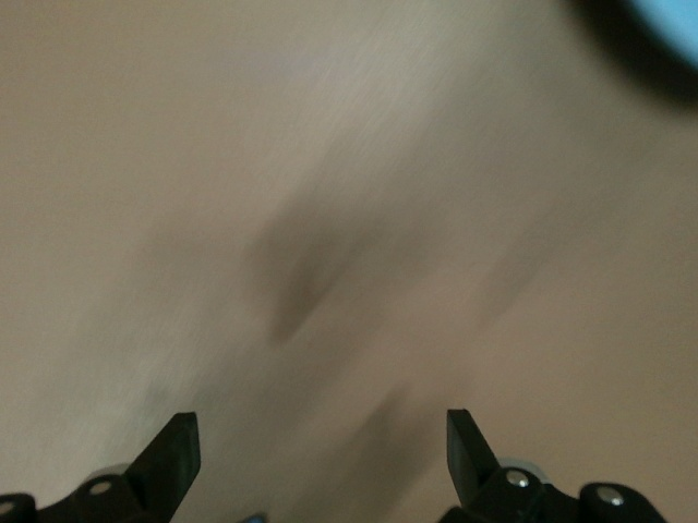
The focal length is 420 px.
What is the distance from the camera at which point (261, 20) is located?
17.8cm

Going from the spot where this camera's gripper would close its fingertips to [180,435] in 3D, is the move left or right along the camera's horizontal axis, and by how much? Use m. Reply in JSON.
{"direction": "left", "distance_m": 0.044}

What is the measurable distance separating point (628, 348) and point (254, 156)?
20.5 centimetres

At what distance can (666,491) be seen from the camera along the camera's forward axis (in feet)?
0.74

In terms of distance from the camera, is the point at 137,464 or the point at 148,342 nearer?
the point at 137,464

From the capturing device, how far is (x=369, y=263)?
19.7 centimetres

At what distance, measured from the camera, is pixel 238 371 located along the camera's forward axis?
0.20m

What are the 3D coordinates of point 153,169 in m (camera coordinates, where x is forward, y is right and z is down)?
(0.185, -0.087, -0.041)

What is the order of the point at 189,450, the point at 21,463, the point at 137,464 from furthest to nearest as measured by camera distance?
1. the point at 21,463
2. the point at 189,450
3. the point at 137,464

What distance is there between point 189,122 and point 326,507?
0.653 feet

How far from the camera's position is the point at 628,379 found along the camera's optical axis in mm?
214

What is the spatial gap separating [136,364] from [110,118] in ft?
0.37

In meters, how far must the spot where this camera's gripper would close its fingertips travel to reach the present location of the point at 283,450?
0.06

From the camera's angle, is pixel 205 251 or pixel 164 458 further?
pixel 205 251

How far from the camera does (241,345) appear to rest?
20.0cm

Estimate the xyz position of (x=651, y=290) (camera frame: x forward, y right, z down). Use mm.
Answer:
(207, 148, 13)

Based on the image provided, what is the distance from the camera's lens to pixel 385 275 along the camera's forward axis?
198 mm

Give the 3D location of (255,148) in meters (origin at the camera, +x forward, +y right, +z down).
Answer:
(0.186, -0.042, -0.051)

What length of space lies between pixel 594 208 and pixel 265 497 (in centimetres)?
21.6

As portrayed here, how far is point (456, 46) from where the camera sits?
7.23 inches

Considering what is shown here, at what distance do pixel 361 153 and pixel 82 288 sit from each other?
5.57 inches

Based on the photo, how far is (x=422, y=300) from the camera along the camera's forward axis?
0.20 metres

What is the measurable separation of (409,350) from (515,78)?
134 millimetres

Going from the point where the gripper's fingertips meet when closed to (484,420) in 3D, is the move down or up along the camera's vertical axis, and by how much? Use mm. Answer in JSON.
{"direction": "down", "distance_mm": 20}

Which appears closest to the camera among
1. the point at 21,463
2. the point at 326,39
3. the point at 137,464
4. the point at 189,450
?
the point at 137,464

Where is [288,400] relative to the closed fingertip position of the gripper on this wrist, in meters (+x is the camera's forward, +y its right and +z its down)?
(0.042, -0.020, 0.007)

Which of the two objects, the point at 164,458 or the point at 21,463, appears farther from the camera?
the point at 21,463
